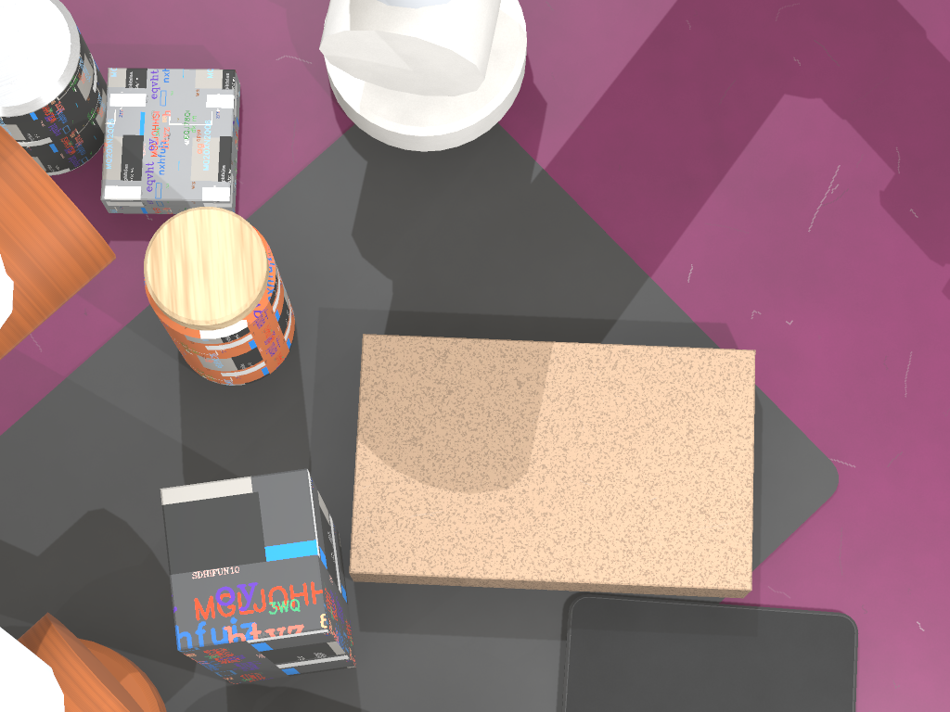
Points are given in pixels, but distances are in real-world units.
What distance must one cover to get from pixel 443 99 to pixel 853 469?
0.304m

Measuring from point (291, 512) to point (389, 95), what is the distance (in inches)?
12.45

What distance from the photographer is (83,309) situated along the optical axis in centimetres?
119.9

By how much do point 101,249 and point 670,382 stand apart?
336 millimetres

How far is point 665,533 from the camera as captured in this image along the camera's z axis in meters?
1.128

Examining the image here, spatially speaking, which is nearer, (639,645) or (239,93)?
(639,645)

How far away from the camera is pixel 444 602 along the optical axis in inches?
45.66

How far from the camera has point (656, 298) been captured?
3.925 ft

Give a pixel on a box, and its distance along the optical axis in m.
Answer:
[170, 140], 1.191 m

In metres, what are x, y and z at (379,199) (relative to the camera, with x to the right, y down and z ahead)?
(-0.054, -0.088, 1.210)

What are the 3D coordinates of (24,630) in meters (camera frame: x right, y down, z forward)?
(-0.243, 0.148, 1.158)

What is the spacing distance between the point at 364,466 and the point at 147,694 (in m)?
0.164

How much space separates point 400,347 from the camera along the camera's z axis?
1.151m

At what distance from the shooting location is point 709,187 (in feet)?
3.977

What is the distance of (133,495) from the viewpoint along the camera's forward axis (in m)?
1.174

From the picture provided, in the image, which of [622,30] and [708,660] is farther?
[622,30]

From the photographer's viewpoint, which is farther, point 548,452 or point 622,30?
point 622,30

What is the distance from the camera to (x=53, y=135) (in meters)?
1.154
